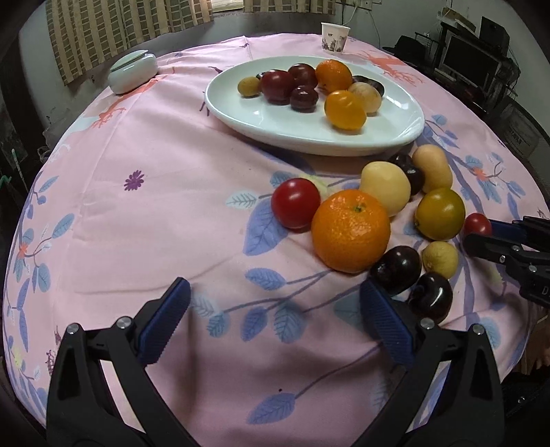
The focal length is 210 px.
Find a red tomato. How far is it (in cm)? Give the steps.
Position in the image: (296, 199)
Edges: (283, 225), (306, 179)
Size in pixels = sqrt((306 - 283)^2 + (225 - 179)^2) = 51 px
Physical size: about 3.2 cm
Depth = focal length * physical size / size in pixels = 210 * 3.2 / 51 = 13.2 cm
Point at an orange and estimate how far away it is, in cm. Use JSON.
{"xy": [350, 225], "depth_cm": 9.9}
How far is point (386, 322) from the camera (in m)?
0.078
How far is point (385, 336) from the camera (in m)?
0.075
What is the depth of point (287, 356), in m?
0.094
